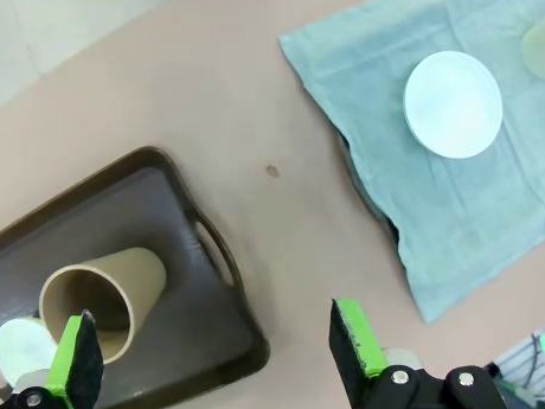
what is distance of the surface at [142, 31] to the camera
Measured from the camera, the surface at [142, 31] is 46.9 centimeters away.
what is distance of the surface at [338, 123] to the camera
Measured from the camera, the surface at [338, 123] is 44.8 centimeters away.
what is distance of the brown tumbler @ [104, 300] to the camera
Measured from the camera, the brown tumbler @ [104, 300] is 42.9 centimeters away.
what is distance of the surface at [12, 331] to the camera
Measured from the camera, the surface at [12, 331] is 45.1 centimeters away.
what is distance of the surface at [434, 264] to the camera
Measured from the camera, the surface at [434, 264] is 46.1 centimeters away.
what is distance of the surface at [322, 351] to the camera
Measured from the camera, the surface at [322, 351] is 49.9 centimeters away.
